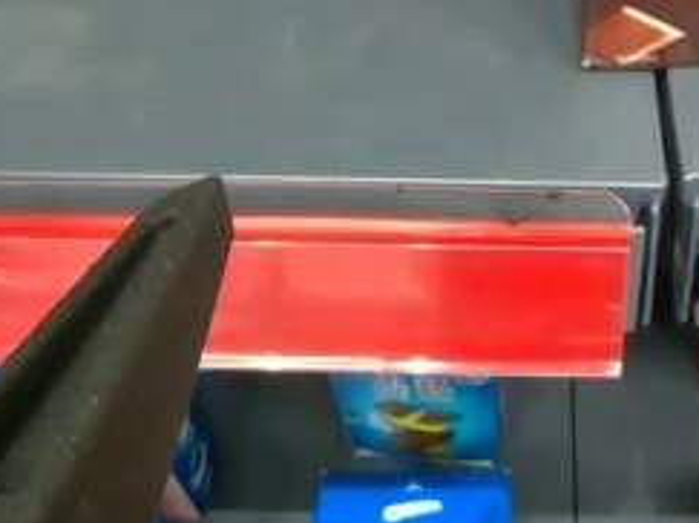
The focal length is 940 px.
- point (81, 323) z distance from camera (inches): 4
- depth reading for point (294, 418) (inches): 26
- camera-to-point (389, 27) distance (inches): 10
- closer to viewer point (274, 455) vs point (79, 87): point (79, 87)
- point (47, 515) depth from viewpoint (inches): 3
